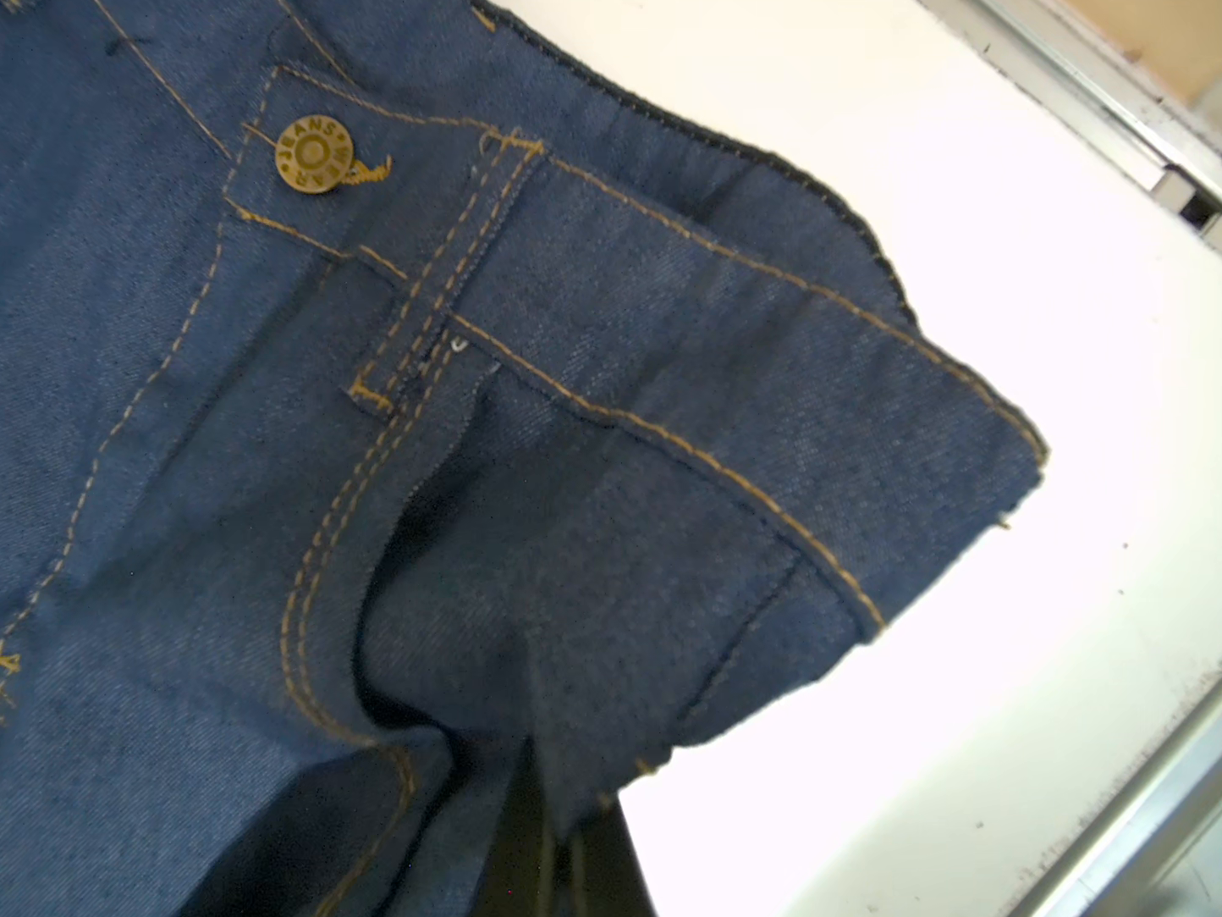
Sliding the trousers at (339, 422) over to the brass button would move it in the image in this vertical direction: up.
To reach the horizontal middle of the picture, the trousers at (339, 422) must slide right.
